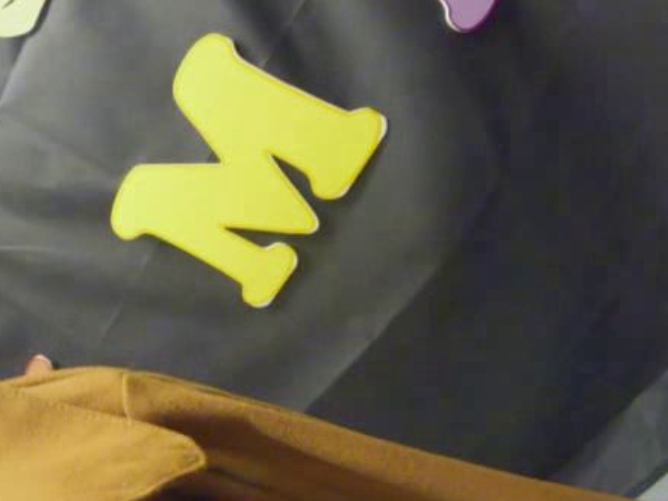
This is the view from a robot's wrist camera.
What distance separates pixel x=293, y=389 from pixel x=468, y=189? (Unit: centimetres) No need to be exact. Roughly 44 cm.
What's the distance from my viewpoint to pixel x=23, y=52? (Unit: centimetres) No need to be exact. Roughly 57 cm.
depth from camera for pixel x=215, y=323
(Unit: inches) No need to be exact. Roughly 28 in.
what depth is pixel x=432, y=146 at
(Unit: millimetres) Roughly 637 mm.
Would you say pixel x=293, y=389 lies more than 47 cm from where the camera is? Yes.
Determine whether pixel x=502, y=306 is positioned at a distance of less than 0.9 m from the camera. Yes.
